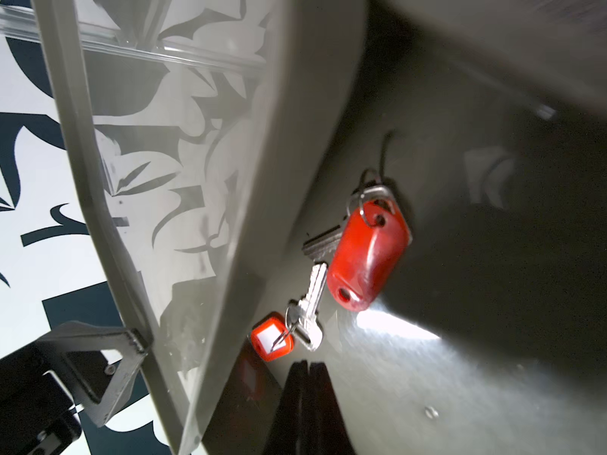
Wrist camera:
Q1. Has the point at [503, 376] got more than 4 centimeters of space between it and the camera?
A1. Yes

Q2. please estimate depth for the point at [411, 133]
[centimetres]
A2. 8.1 centimeters

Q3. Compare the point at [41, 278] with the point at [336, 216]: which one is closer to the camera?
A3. The point at [336, 216]

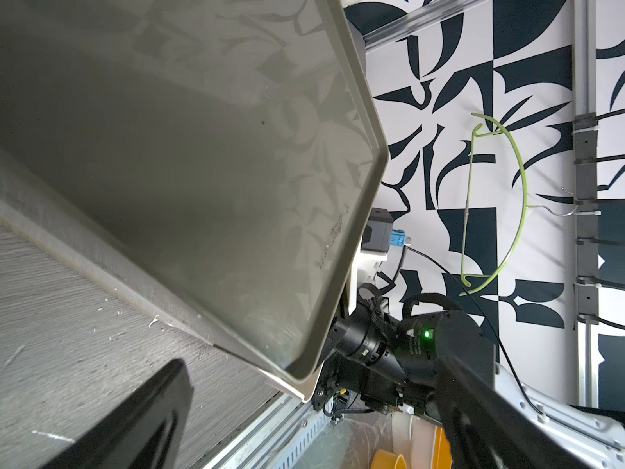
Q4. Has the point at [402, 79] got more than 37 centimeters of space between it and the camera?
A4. Yes

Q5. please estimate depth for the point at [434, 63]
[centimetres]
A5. 69.5 centimeters

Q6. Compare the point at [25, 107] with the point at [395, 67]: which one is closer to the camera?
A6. The point at [25, 107]

